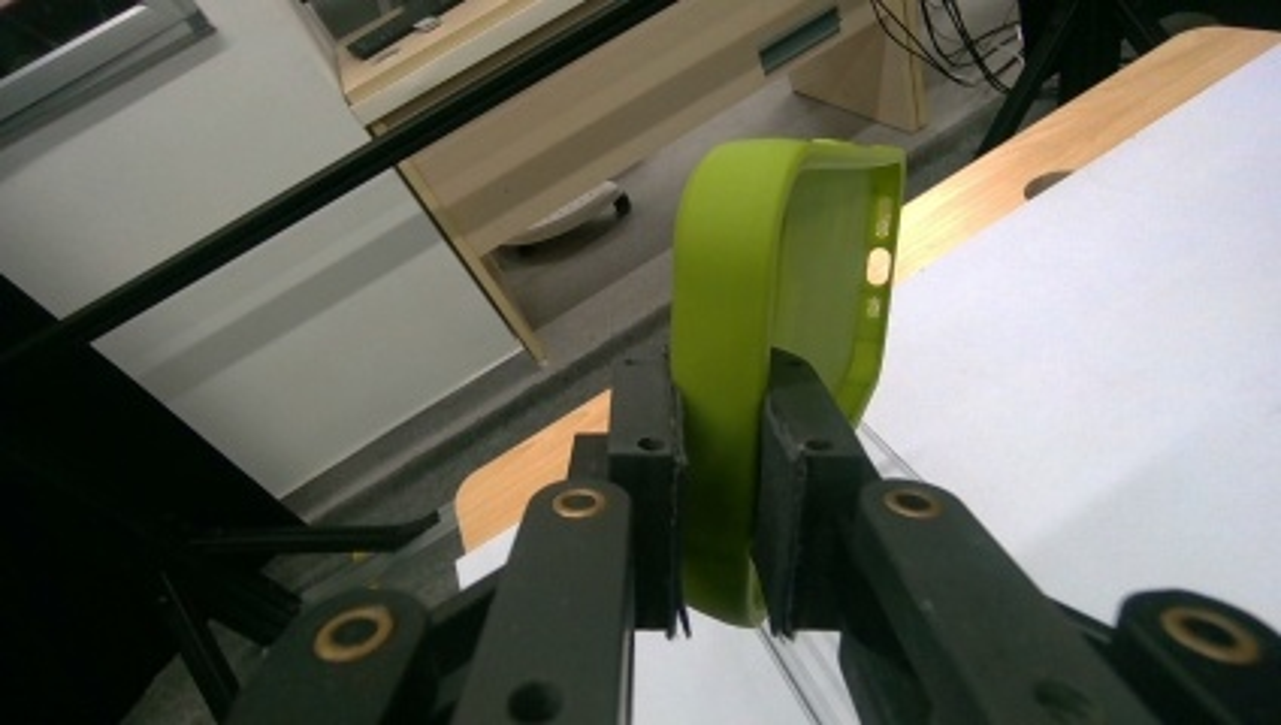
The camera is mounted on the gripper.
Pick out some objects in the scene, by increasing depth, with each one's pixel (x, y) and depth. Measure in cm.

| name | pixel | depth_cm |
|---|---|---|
| white paper sheet | [717, 675] | 34.4 |
| white paper sheet | [1095, 373] | 37.9 |
| wooden desk | [989, 188] | 54.8 |
| black metal pole | [379, 155] | 96.1 |
| black metal pole | [206, 663] | 114.2 |
| wooden desk | [487, 182] | 137.8 |

